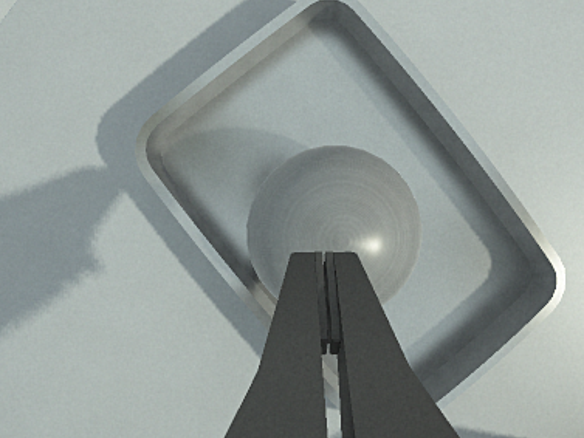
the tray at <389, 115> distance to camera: 7.6 inches.
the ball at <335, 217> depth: 5.4 inches.
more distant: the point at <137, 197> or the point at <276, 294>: The point at <137, 197>.
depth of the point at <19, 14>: 7.6 inches.
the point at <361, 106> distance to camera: 7.6 inches.
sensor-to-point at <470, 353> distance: 7.5 inches.
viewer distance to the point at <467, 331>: 7.8 inches.
